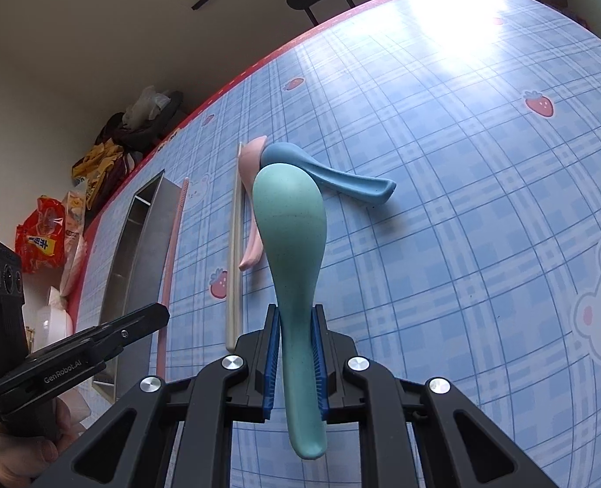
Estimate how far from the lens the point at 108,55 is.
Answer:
approx. 75.4 centimeters
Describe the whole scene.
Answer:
A black gripper holds a green spoon over a table covered with a blue plaid cloth decorated with strawberries. A pink spoon, a blue spoon and chopsticks lie on the table, with a metal tray to the left. A red packet and other clutter are visible beyond the table's left edge.
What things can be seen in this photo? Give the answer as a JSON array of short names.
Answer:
["green spoon", "blue spoon", "pink spoon", "chopsticks", "metal tray", "plaid tablecloth", "red packet", "black gripper"]
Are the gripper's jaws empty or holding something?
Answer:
Holding something
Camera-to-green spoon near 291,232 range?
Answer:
approx. 11.4 centimeters
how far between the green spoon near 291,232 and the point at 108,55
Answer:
approx. 136.8 centimeters
